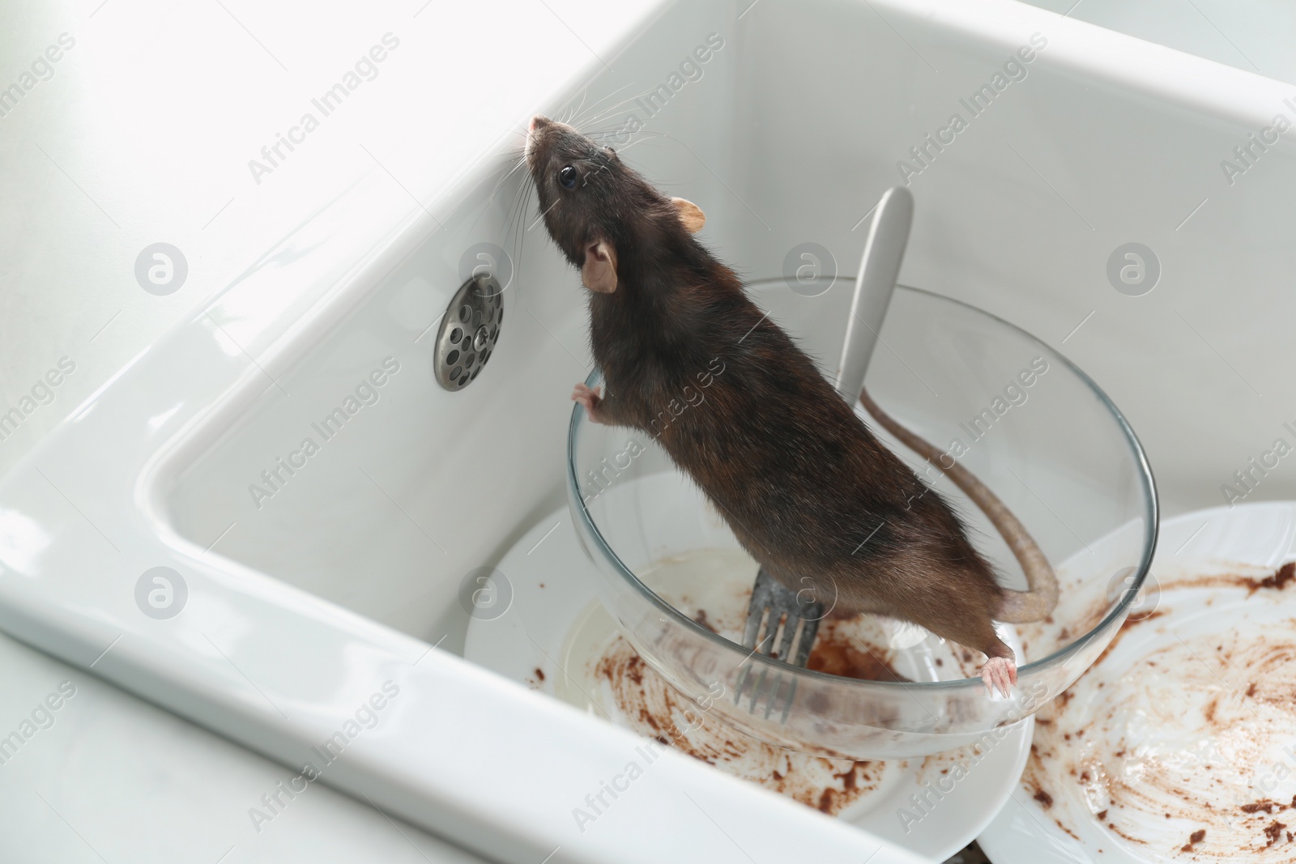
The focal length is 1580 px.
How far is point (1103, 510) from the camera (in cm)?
57.8
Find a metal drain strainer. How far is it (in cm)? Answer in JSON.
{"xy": [468, 332], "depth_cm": 52.3}
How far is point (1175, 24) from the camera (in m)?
0.76
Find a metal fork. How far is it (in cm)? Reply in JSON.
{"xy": [850, 381], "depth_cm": 58.9}
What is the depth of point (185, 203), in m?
0.54
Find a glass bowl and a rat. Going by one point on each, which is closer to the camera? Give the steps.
Glass bowl: at (978, 427), depth ~ 60.8 cm
Rat: at (769, 416), depth ~ 49.3 cm
Comparison: 49.3 < 60.8
Closer: rat
